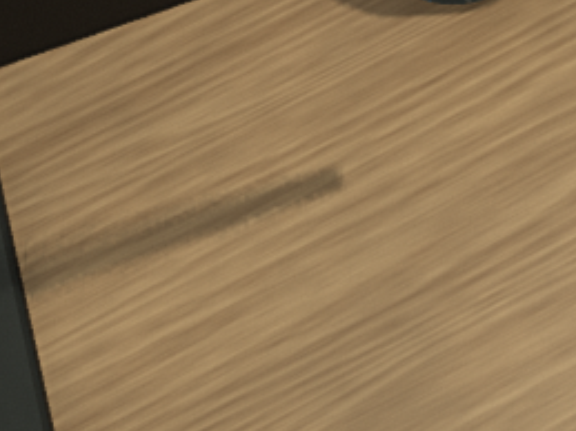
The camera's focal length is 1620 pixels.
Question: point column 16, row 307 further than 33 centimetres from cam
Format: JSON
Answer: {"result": true}

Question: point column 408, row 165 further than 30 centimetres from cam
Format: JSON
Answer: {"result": true}

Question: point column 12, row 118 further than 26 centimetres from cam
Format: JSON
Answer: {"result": true}

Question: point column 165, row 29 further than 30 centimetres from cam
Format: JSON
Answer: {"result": true}

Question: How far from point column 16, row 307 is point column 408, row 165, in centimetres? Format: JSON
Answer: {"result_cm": 15}

